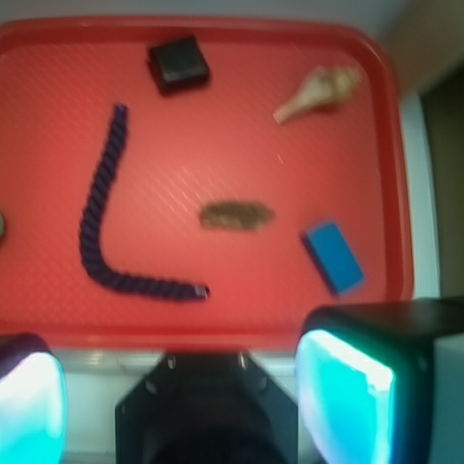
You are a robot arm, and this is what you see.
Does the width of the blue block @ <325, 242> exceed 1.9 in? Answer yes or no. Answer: no
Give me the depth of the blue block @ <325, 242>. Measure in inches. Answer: approximately 11 in
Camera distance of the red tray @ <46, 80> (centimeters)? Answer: approximately 28 cm
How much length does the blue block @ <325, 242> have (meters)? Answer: approximately 0.06 m
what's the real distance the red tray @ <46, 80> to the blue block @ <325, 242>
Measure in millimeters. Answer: approximately 282 mm
